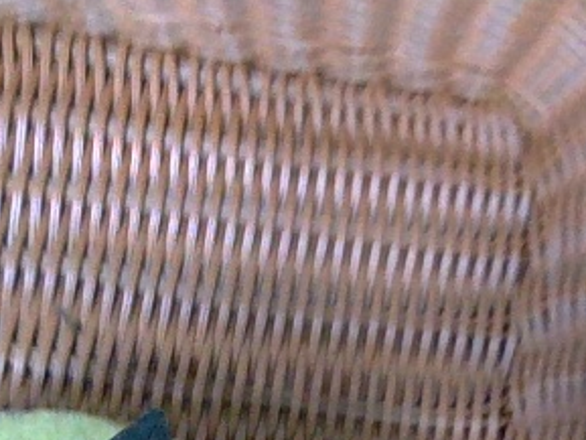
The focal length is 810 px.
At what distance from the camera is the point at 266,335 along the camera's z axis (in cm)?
23.2

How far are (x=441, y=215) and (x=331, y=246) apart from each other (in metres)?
0.03

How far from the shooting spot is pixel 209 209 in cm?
23.8

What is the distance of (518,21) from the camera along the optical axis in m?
0.23

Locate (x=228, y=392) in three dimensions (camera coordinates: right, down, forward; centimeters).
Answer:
(-1.8, 4.8, 22.8)

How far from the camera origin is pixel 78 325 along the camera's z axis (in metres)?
0.23

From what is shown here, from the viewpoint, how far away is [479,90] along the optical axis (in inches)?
9.83

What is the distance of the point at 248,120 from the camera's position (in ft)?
0.81

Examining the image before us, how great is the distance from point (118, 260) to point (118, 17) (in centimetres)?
7.0

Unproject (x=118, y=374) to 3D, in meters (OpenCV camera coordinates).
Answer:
(-0.046, 0.042, 0.225)

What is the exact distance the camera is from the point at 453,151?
0.25 metres

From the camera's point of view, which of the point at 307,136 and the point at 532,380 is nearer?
the point at 532,380

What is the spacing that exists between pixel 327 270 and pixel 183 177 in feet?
0.16

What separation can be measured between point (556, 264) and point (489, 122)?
53mm

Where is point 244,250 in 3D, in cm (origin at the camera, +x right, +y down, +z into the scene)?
(-1.3, 0.9, 23.6)

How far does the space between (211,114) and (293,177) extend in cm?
3.0

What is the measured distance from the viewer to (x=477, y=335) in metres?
0.23

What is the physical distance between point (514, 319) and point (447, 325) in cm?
2.1

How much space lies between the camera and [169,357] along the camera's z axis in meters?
0.23
